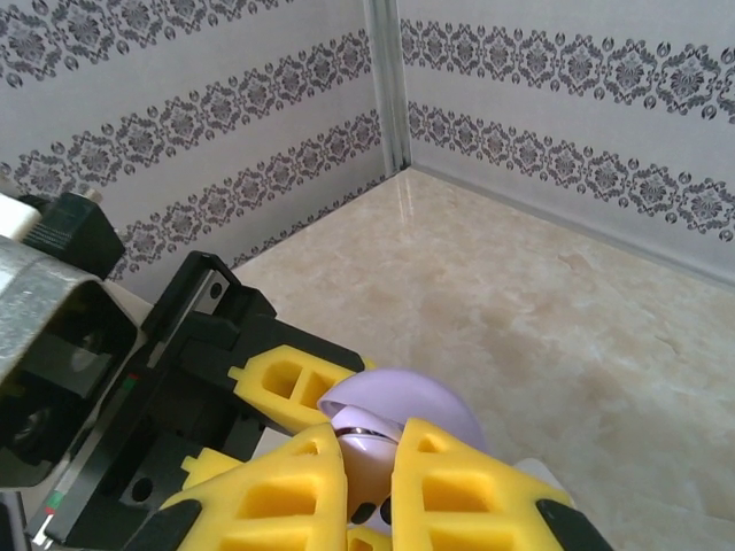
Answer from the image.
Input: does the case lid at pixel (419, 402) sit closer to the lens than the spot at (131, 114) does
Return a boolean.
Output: true
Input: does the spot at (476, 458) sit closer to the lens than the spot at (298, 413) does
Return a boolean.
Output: true
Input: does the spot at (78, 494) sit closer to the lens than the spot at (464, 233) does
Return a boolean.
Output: true
